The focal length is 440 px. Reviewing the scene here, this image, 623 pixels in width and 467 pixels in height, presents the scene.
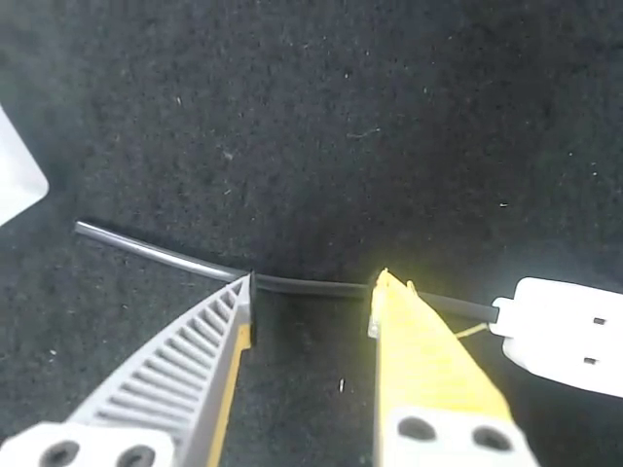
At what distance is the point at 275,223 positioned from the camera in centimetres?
14.3

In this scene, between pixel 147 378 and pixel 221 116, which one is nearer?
pixel 147 378

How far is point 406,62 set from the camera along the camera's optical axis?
0.146 metres

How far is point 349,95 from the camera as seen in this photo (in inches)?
5.71

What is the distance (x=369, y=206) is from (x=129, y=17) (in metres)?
0.097

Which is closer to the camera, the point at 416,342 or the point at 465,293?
the point at 416,342

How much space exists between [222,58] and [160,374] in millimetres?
99

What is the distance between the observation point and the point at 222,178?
0.142 metres

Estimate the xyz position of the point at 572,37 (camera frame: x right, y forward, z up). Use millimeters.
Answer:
(92, 149, 64)

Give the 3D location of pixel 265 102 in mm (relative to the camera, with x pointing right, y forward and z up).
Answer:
(-11, 143, 40)

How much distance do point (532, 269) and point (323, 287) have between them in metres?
0.070

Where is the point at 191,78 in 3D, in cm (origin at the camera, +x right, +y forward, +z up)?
(-3.5, 14.2, 4.7)

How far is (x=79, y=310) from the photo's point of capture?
0.139m

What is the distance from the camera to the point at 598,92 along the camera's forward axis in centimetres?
15.0

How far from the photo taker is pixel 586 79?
0.491 ft

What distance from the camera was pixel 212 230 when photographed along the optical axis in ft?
0.466

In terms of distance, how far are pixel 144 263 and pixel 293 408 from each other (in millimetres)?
67

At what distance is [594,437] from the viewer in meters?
0.150

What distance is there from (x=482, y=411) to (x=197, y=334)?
6.0 cm

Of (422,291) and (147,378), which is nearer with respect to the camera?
(147,378)
